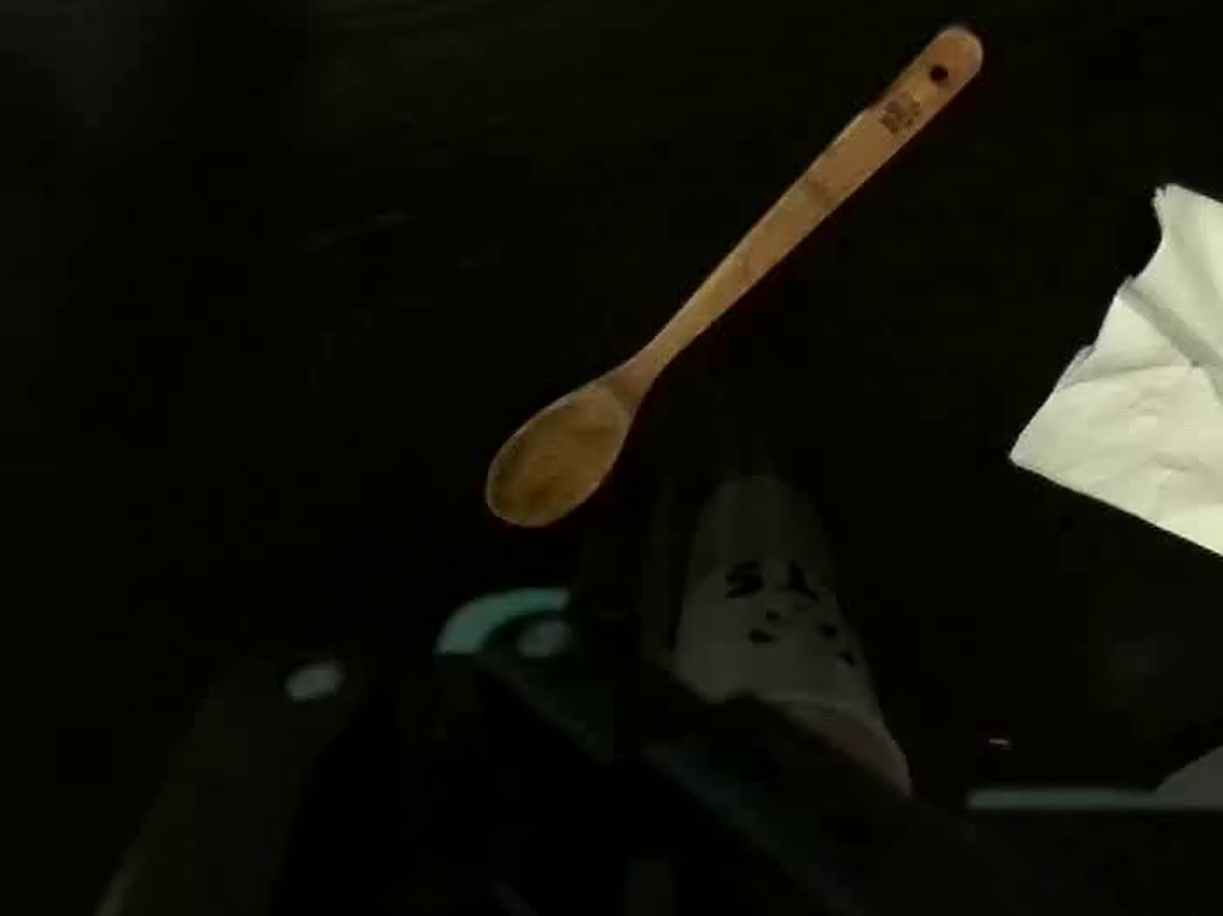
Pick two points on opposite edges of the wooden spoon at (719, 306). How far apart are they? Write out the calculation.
Actual span ≈ 30.2 cm
Opposite edges: (499, 514), (980, 62)
Span in pixels = √((980 − 499)² + (514 − 62)²) = 660 px
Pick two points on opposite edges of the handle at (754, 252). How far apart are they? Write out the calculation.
Actual span ≈ 21.0 cm
Opposite edges: (626, 379), (975, 37)
Span in pixels = √((975 − 626)² + (379 − 37)²) = 489 px
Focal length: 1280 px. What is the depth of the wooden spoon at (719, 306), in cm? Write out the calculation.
Depth = focal length × actual span ÷ span in pixels = 1280 × 30.2 ÷ 660 = 58.6 cm
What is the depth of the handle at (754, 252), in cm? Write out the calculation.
Depth = focal length × actual span ÷ span in pixels = 1280 × 21.0 ÷ 489 = 55.0 cm
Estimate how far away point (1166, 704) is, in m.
0.68
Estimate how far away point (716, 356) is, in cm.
57.6
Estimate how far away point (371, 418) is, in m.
0.59
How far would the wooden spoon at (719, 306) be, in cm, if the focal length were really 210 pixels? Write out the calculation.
Depth = focal length × actual span ÷ span in pixels = 210 × 30.2 ÷ 660 = 9.6 cm
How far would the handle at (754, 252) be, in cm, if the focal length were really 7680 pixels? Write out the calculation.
Depth = focal length × actual span ÷ span in pixels = 7680 × 21.0 ÷ 489 = 329.8 cm
